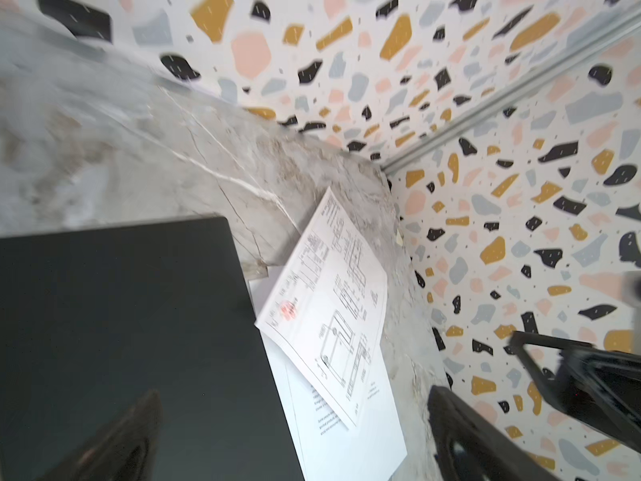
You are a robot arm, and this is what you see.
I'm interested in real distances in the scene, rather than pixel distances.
If I drew a straight line from the spot at 15,360 to the spot at 287,298, how long would it be? -> Roughly 9.5 inches in a straight line.
If I drew a straight line from the spot at 153,163 to the spot at 151,398, how long would it be? -> Roughly 9.6 inches in a straight line.
If I drew a straight line from the spot at 511,29 to the spot at 74,332, how long would it be? -> Roughly 25.8 inches in a straight line.
Which of the spot at 74,332 and the spot at 151,398 is at the front, depth-wise? -> The spot at 151,398, I think.
